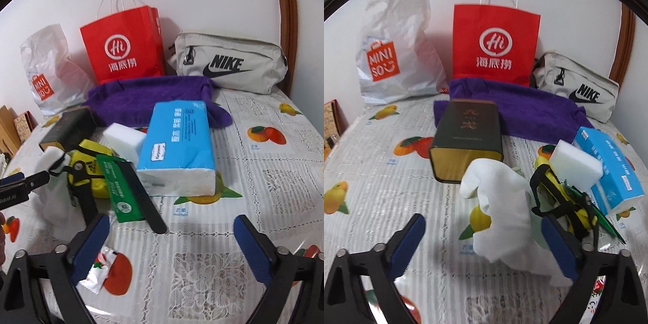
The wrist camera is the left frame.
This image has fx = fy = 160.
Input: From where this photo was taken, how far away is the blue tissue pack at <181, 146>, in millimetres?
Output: Looks like 187 millimetres.
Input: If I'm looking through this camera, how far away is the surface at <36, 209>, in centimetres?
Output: Approximately 22.6 centimetres.
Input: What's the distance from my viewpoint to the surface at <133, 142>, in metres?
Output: The surface at <133, 142> sits about 0.228 metres away.
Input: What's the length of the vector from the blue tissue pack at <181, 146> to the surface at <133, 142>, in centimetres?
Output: Somewhere around 7.6 centimetres.
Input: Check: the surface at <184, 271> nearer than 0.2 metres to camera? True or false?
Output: true
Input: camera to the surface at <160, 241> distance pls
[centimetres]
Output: Close to 17.0 centimetres.
